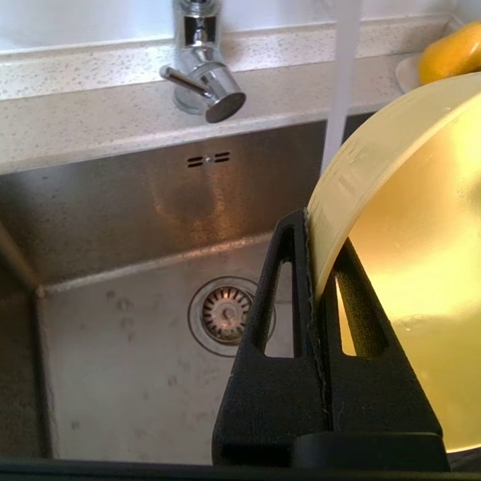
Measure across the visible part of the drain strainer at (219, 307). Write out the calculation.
Physical size ≈ 10.0 cm
Opposite edges: (208, 349), (228, 277)
Size in the image = √((228 - 208)² + (349 - 277)²) = 75 px
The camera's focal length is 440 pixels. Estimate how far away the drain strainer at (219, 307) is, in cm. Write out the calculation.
Depth = focal length × physical size / size in the image = 440 × 10.0 / 75 = 58.7 cm
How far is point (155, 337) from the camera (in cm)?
53.3
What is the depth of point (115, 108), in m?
0.448
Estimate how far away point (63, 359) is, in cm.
50.4
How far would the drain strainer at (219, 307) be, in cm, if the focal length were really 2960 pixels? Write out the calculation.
Depth = focal length × physical size / size in the image = 2960 × 10.0 / 75 = 394.7 cm
